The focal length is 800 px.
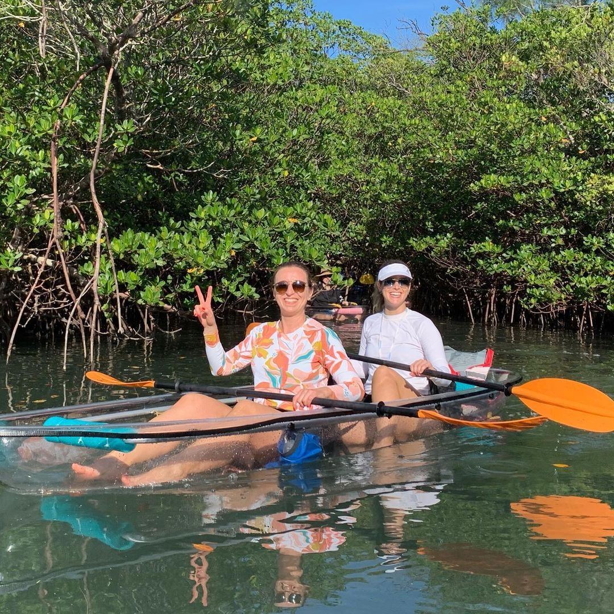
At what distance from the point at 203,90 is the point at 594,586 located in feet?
24.5

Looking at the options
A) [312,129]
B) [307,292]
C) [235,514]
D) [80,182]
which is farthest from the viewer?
[312,129]

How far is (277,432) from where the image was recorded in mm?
4465

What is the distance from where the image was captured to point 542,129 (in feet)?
39.7

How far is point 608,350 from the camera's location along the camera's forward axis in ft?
34.1

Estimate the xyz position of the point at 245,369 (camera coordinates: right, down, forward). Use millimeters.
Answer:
(-690, 697, 8992)

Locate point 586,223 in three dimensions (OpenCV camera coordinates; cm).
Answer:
(435, -129, 1248)

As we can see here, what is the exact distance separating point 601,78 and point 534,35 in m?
3.82

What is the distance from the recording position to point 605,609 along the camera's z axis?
295 cm

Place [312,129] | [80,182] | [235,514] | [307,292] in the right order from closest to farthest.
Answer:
[235,514] → [307,292] → [80,182] → [312,129]

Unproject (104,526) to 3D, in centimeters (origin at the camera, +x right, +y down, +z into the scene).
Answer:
(-94, 103, 375)

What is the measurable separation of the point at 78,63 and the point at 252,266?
10.2 feet

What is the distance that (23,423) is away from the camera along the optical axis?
15.0 feet

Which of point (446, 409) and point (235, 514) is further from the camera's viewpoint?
point (446, 409)

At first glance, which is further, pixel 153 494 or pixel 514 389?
pixel 514 389

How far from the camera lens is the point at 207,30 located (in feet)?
27.8

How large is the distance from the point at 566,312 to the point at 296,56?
31.0 ft

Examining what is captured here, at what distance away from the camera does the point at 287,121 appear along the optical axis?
36.2 feet

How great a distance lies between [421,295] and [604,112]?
23.8 feet

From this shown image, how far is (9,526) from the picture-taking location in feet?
12.3

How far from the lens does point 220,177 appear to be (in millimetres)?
9977

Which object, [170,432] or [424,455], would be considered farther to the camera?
[424,455]

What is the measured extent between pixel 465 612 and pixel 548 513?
1.28 meters
